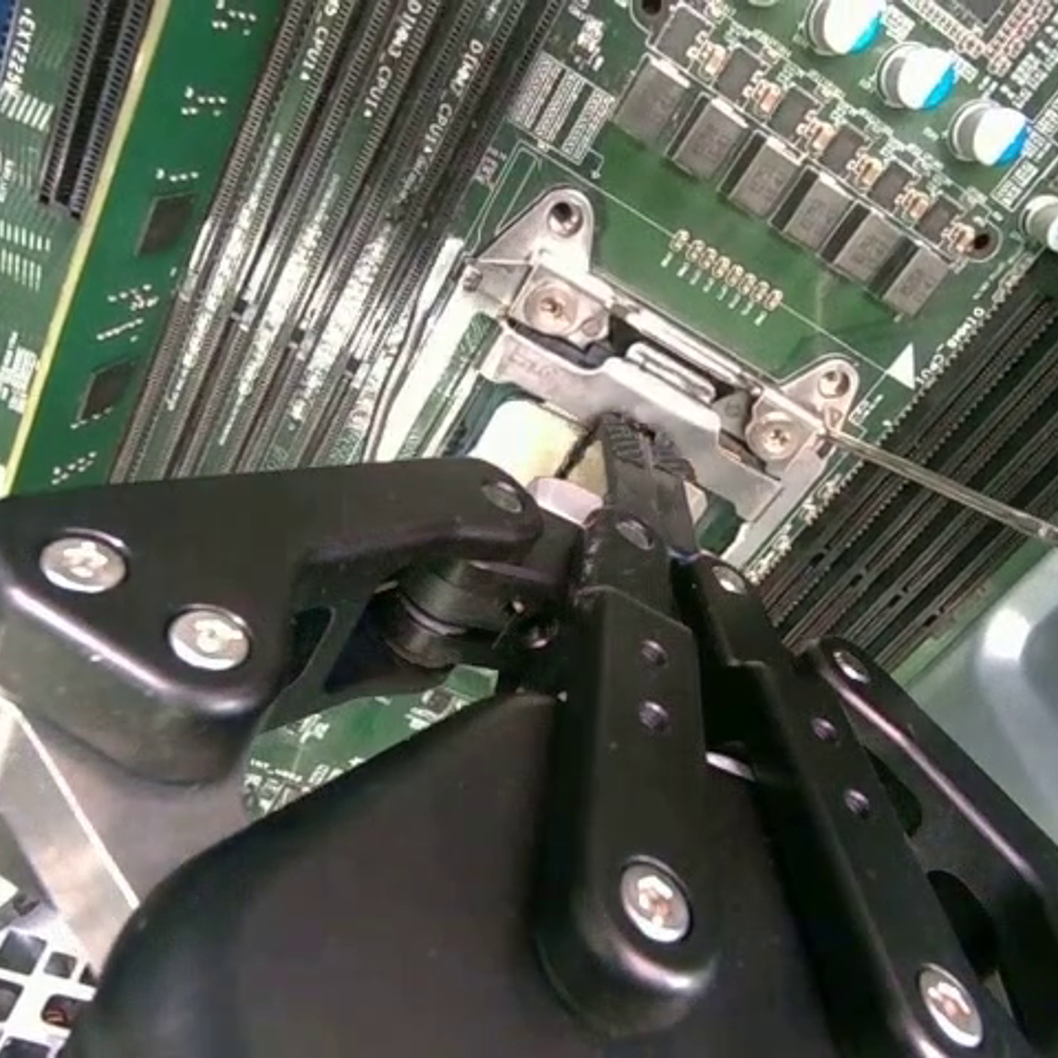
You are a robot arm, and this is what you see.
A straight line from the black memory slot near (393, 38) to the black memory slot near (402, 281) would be 1.4 in long.
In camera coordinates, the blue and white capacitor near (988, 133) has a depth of 5.0 in.
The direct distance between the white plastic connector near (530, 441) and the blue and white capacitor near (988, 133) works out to 3.3 in.
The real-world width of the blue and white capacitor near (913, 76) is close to 0.4 in.
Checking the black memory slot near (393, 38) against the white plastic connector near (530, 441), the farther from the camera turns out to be the white plastic connector.
